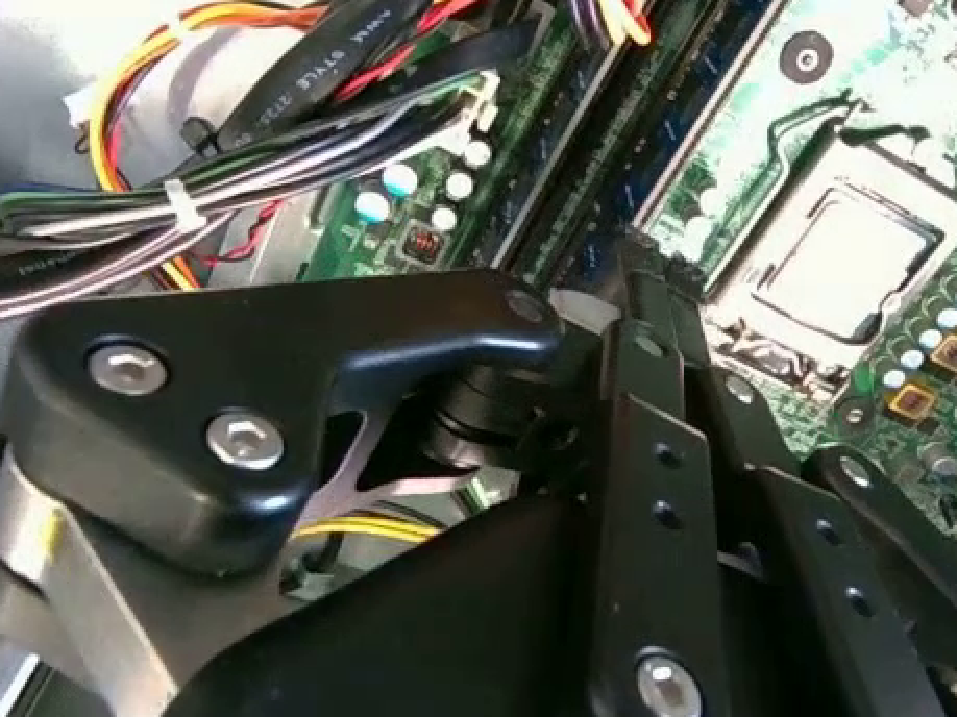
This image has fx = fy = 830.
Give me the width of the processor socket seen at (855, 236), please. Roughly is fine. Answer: 0.05 m.
